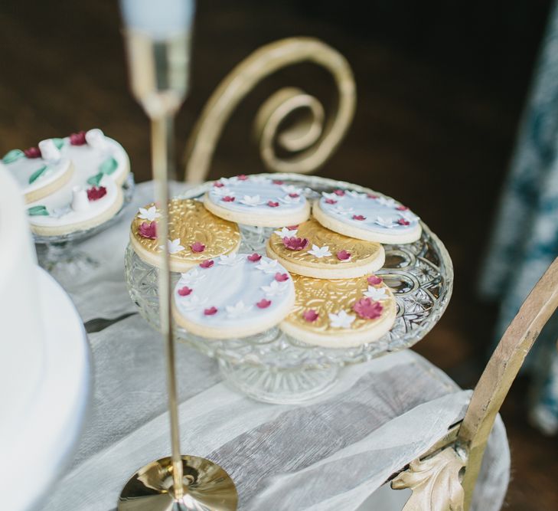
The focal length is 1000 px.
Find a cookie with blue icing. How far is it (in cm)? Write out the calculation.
Position in the image: (233, 296)
Edge pixels: (172, 307), (293, 286)
Size in the image = √((293 - 172)² + (307 - 286)²) = 123 px
Physical size ≈ 6.9 cm
Distance = focal length × physical size / size in the image = 1000 × 6.9 / 123 = 56.1 cm
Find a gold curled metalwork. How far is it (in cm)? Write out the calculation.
Position in the image: (278, 109)
Edge pixels: (186, 151), (353, 77)
Size in the image = √((353 - 186)² + (151 - 77)²) = 183 px
Physical size ≈ 14.8 cm
Distance = focal length × physical size / size in the image = 1000 × 14.8 / 183 = 80.9 cm
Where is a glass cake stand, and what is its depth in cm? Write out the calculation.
Position in the image: (291, 355)
Edge pixels: (153, 325), (449, 291)
Size in the image = √((449 - 153)² + (325 - 291)²) = 298 px
Physical size ≈ 17.7 cm
Distance = focal length × physical size / size in the image = 1000 × 17.7 / 298 = 59.4 cm
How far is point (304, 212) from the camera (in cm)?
65.0
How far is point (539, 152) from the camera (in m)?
1.09
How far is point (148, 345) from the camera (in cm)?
62.9
